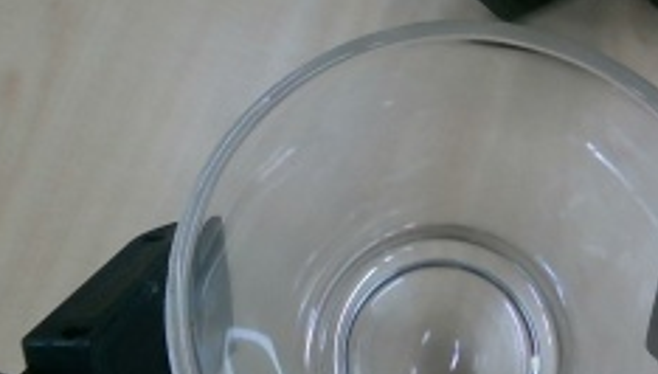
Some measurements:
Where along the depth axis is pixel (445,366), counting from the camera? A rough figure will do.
147 mm
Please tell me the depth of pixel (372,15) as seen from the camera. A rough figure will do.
236 mm
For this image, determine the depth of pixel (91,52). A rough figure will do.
249 mm
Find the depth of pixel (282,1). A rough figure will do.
245 mm
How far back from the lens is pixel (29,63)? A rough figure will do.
251 mm
